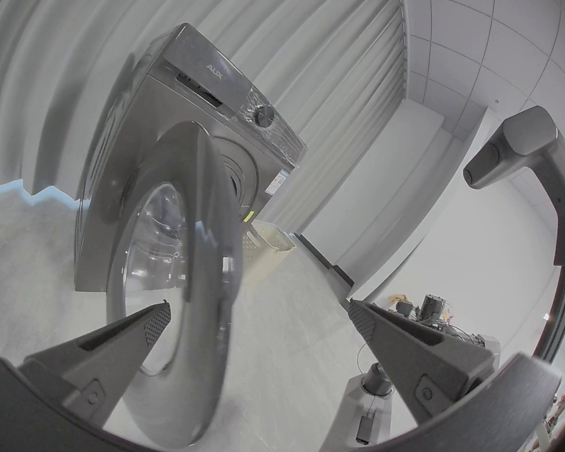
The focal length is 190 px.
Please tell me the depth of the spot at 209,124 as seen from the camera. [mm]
~383 mm
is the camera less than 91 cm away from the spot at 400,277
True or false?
false
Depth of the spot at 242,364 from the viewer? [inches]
~28.3 in
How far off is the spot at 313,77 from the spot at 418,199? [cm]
~221.4 cm
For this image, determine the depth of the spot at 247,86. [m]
~0.375 m
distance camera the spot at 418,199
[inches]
~93.7 in
